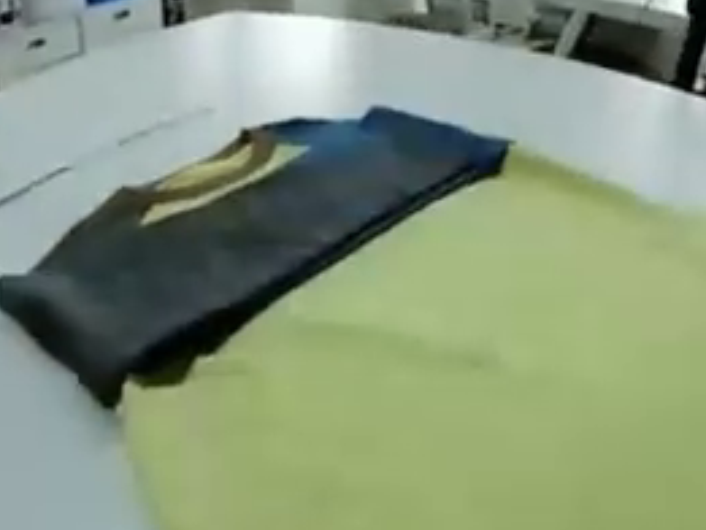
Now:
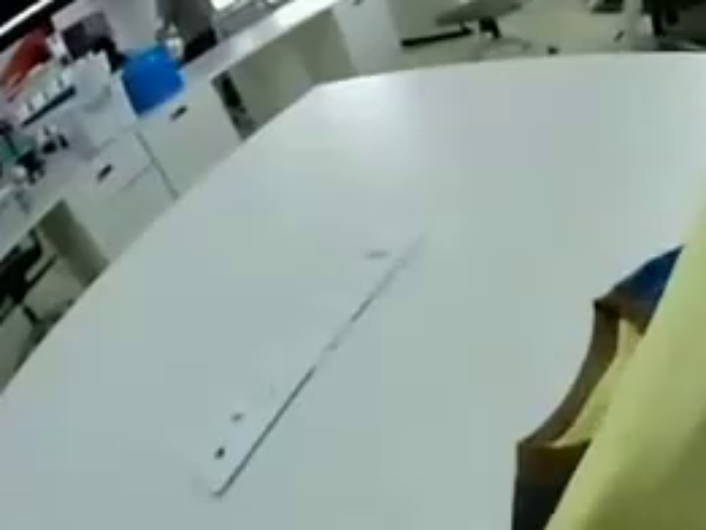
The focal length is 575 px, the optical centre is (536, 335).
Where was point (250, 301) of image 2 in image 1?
[67, 123]
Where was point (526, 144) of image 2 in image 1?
[341, 70]
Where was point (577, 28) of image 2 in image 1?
hidden
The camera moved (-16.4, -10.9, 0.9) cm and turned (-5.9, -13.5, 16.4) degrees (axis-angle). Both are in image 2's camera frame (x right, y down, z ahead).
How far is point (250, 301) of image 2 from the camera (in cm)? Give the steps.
Match in image 1: (67, 123)
Lens distortion: too large to triangulate
Estimated depth ≈ 52.4 cm
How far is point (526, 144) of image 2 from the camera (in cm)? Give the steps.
Match in image 1: (341, 70)
Lens distortion: too large to triangulate
Estimated depth ≈ 60.4 cm
